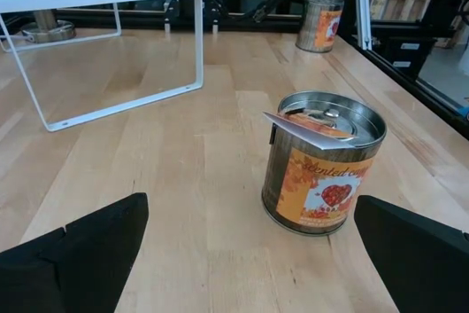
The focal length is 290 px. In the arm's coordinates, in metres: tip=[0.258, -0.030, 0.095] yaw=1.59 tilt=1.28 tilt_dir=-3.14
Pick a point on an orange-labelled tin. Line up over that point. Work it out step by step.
Orange-labelled tin: pixel (323, 167)
Spot straight below the gripper: below the image
Offset right in the image ≈ 0.055 m
Offset up in the image ≈ 0.069 m
Image right, in the arm's axes = (cos(yaw), sin(yaw)) = (cos(1.59), sin(1.59)) = (-0.019, 1.000)
Image up, in the arm's axes = (-sin(yaw), cos(yaw)) = (-1.000, -0.019)
Move = offset right × image right + offset up × image up = 0.055 × (-0.019, 1.000) + 0.069 × (-1.000, -0.019) = (-0.070, 0.054) m
Goal = tip + move = (0.258, -0.030) + (-0.070, 0.054) = (0.188, 0.024) m
Distance to move = √((-0.070)² + 0.054²) = 0.088 m
Lined up to begin with (within 0.02 m)? 0.088 ≥ 0.02, so no
